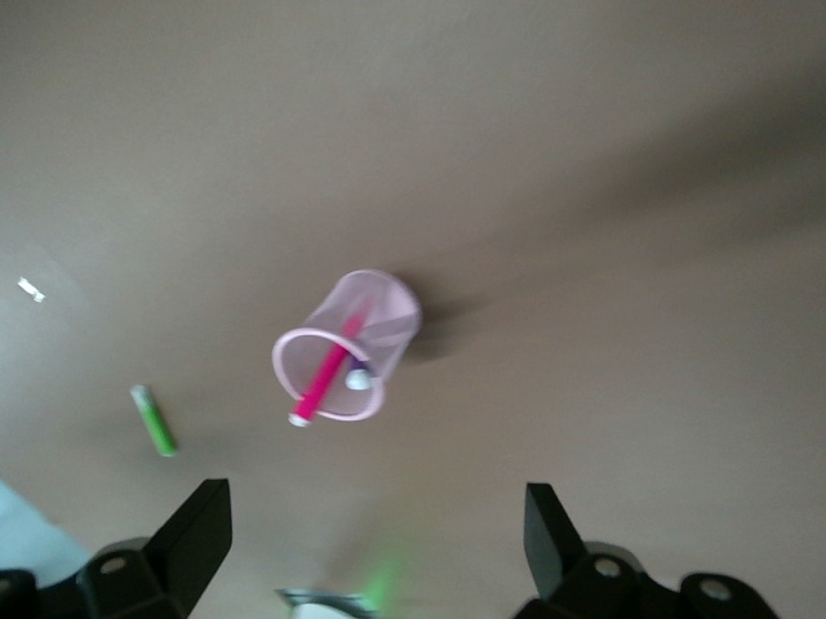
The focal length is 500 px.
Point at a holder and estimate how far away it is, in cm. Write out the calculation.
Pixel: (350, 346)
Opposite edges: (311, 314), (385, 393)
Size in the image = sqrt((385 - 311)^2 + (393 - 314)^2) = 108 px
Actual size: about 8.1 cm
Depth = focal length * actual size / size in the image = 500 * 8.1 / 108 = 37.5 cm
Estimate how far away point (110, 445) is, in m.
0.793
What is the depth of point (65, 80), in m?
0.430
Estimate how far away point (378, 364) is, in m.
0.371
